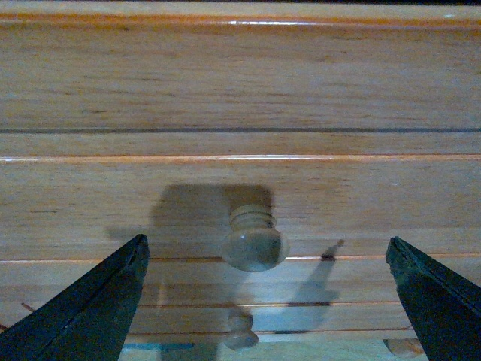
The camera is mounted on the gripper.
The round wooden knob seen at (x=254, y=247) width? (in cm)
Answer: 2.1 cm
